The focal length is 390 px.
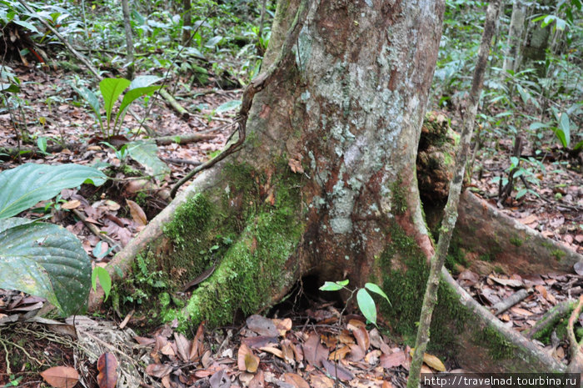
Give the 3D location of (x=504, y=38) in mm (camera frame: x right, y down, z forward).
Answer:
(4657, -3390, 8492)

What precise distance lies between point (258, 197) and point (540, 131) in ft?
20.0

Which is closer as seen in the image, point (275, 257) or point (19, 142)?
point (275, 257)

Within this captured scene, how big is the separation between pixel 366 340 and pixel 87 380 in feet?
5.66

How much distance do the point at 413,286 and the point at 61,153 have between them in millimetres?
3290

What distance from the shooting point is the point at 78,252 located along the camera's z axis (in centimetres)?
168

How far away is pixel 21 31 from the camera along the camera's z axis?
5.50 m

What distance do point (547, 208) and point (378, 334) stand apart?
2951 millimetres

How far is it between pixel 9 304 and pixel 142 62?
5444 mm

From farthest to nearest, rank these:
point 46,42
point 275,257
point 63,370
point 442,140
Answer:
1. point 46,42
2. point 442,140
3. point 275,257
4. point 63,370

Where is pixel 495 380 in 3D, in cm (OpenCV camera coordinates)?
(133, 121, 253)

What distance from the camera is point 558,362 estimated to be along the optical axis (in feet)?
7.79

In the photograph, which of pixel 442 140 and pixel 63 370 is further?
pixel 442 140

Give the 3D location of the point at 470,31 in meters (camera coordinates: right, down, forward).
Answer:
(4.01, -3.65, 8.71)

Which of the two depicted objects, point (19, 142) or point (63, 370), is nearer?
point (63, 370)

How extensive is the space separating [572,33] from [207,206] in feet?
34.5

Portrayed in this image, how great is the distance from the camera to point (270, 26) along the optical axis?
28.5 ft

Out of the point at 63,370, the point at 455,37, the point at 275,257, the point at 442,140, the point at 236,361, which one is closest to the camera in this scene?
the point at 63,370

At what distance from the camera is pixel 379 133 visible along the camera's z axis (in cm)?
256

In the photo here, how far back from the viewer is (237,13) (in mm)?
11406

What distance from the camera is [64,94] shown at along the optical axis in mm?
5211

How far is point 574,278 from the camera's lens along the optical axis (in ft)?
10.6

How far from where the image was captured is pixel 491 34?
1.60 meters
